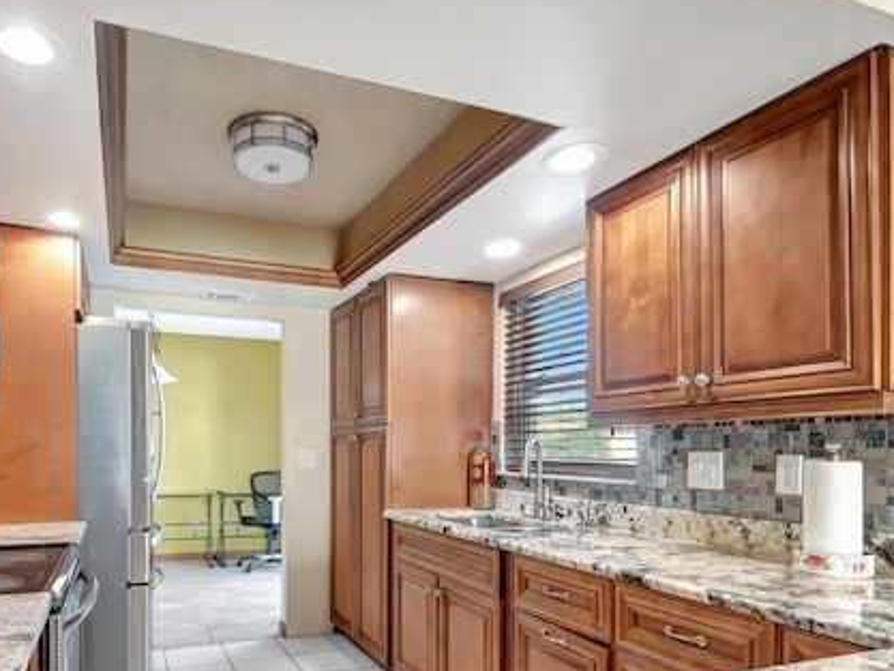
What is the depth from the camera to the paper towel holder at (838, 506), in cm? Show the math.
Edge pixels: (834, 449), (820, 574)
True size across the view ≈ 30.8 cm
Size in the image = √((834 − 820)² + (574 − 449)²) = 126 px
Focal length ≈ 640 px
Depth = focal length × true size ÷ size in the image = 640 × 30.8 ÷ 126 = 156.4 cm
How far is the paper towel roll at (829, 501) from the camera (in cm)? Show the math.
Edge pixels: (834, 460), (832, 555)
True size across the view ≈ 23.3 cm
Size in the image = √((834 − 832)² + (555 − 460)²) = 95 px
Depth = focal length × true size ÷ size in the image = 640 × 23.3 ÷ 95 = 157.0 cm
